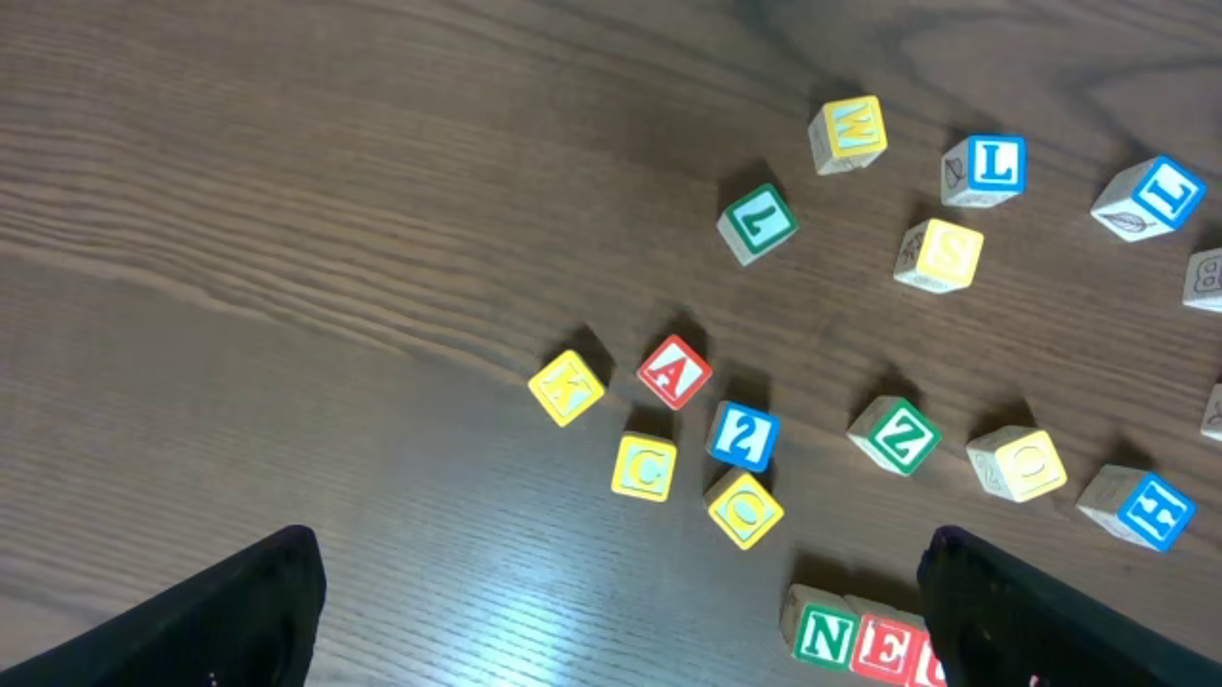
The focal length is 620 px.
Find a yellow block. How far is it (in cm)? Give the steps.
Pixel: (646, 455)
Edges: (638, 497), (651, 438)
Apparent size = √((651 - 638)² + (497 - 438)²) = 60 px
Physical size ≈ 3.2 cm
Depth = focal length × physical size / apparent size = 620 × 3.2 / 60 = 33.1 cm
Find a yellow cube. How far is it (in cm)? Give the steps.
Pixel: (566, 388)
Edges: (548, 364), (584, 409)
Apparent size = √((584 - 548)² + (409 - 364)²) = 58 px
Physical size ≈ 3.0 cm
Depth = focal length × physical size / apparent size = 620 × 3.0 / 58 = 32.1 cm
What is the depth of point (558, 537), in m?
0.35
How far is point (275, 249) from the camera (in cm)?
36.5
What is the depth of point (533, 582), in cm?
35.2
